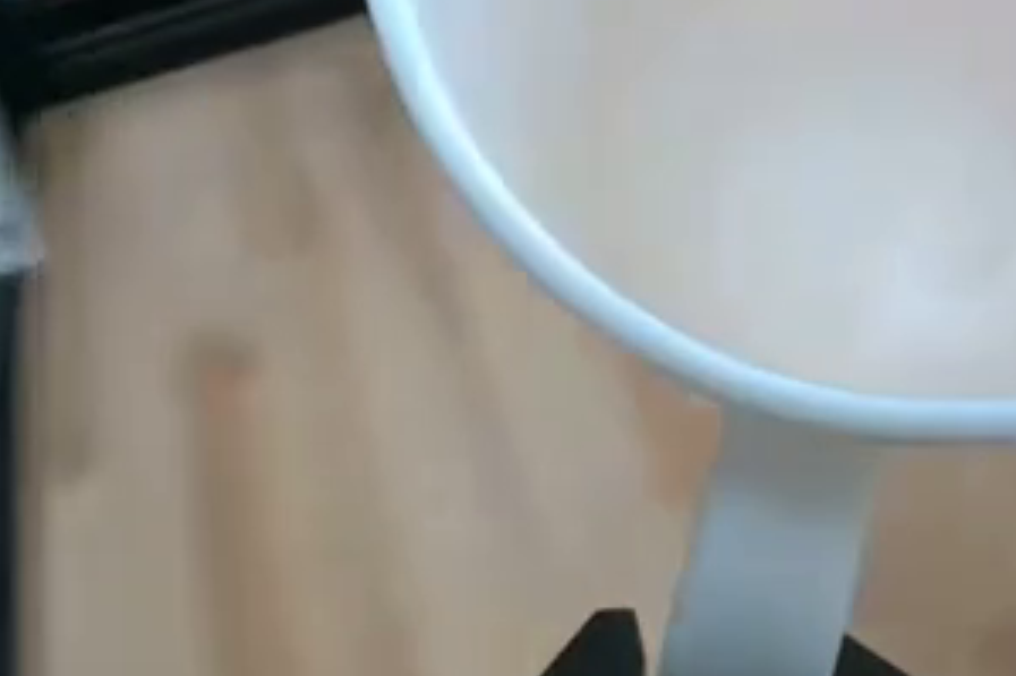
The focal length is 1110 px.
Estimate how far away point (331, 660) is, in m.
0.38
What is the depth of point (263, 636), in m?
0.39
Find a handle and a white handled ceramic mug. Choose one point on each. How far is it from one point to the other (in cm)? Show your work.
Handle: at (776, 548), depth ≈ 9.0 cm
White handled ceramic mug: at (956, 96), depth ≈ 12.3 cm
Offset across the image ≈ 5.4 cm
Depth offset = 12.3 − 9.0 = 3.3 cm
Total distance = √(offset across the image² + depth offset²) = √(5.4² + 3.3²) = 6.3 cm
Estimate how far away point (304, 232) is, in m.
0.49
